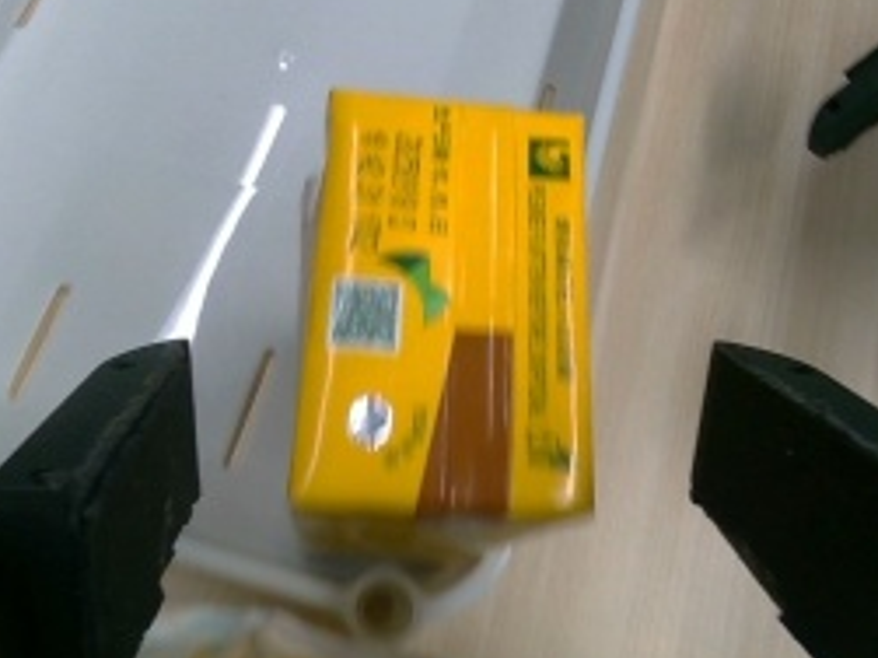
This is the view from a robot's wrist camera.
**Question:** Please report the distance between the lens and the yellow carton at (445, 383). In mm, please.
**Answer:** 102 millimetres

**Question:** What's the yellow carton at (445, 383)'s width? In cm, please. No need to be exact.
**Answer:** 4 centimetres

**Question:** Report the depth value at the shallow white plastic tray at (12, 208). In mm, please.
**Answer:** 229 millimetres

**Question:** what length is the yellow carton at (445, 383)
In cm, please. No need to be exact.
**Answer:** 6 centimetres

